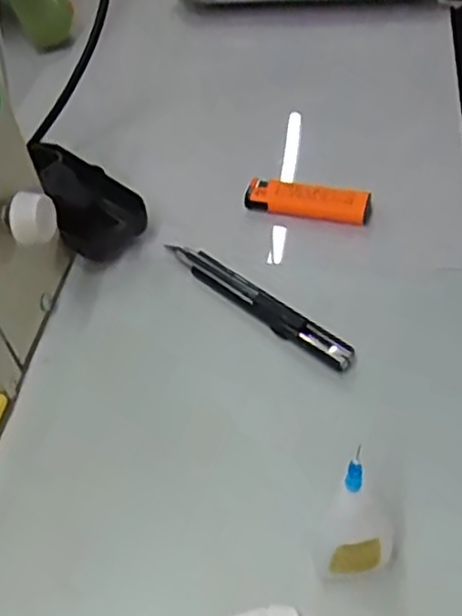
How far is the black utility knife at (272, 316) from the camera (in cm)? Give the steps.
Edges: (164, 245), (353, 364)
Actual span parallel to the image plane ≈ 12.9 cm
Apparent span = sqrt((353 - 164)^2 + (364 - 245)^2) = 223 px
Focal length ≈ 720 px
Distance = focal length * actual span / apparent span = 720 * 12.9 / 223 = 41.7 cm
